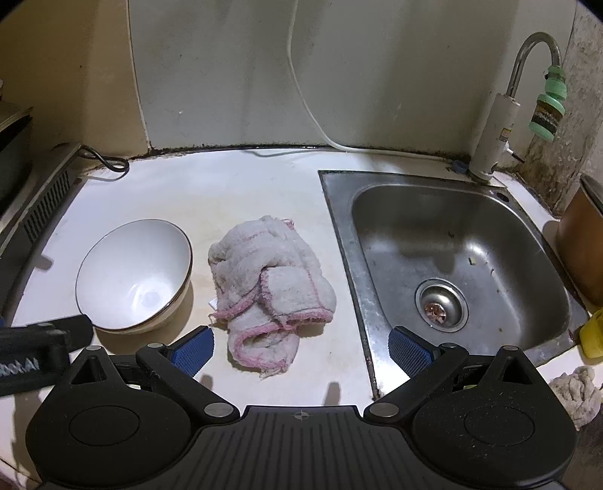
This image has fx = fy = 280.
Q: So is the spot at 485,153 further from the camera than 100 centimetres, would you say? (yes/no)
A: No.
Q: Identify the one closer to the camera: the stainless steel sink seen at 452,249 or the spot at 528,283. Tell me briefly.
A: Should be the spot at 528,283.
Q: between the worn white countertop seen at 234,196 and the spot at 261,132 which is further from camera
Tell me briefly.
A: Farther: the spot at 261,132
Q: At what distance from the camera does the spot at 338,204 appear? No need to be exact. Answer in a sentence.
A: Its depth is about 39 centimetres.
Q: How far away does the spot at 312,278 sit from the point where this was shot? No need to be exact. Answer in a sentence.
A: The spot at 312,278 sits about 24 centimetres away.
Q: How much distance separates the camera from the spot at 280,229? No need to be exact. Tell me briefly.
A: Somewhere near 30 centimetres.
